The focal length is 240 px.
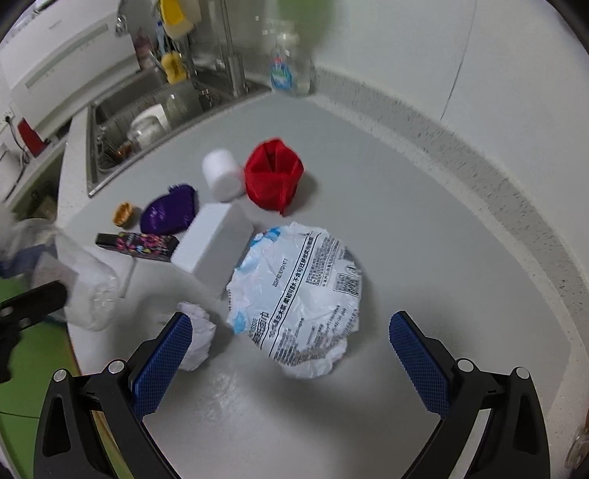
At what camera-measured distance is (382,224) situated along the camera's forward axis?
24.2cm

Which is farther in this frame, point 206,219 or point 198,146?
point 198,146

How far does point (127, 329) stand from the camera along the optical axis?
18.6 cm

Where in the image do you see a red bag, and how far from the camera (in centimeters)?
[274, 177], 21.5 centimeters

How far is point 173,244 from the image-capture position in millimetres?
217

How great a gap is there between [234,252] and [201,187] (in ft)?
0.38

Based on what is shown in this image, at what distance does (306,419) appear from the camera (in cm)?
15.1

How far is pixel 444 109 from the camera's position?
23.8cm

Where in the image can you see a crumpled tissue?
[196,335]

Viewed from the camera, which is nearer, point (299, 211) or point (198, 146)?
point (299, 211)

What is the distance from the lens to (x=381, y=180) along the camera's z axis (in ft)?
0.90

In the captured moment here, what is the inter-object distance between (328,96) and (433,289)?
14.24 inches

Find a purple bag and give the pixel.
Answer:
[169, 211]

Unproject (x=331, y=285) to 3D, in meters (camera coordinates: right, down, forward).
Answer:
(0.025, 0.031, 0.157)

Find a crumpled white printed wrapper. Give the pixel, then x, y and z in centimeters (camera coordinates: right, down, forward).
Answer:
[301, 293], at (0.4, 3.6, 15.6)

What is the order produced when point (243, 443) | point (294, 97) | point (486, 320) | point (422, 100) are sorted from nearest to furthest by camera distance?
point (243, 443) < point (486, 320) < point (422, 100) < point (294, 97)

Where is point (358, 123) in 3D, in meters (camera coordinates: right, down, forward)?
(0.103, -0.186, 0.339)

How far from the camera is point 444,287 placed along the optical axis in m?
0.20

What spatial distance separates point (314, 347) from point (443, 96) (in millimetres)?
330

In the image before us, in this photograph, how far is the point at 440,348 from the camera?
7.3cm

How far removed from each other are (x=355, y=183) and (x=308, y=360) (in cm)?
20.2

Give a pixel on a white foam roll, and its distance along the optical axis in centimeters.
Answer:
(223,175), 23.1 centimeters

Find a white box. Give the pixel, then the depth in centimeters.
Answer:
[215, 242], 18.6 centimeters
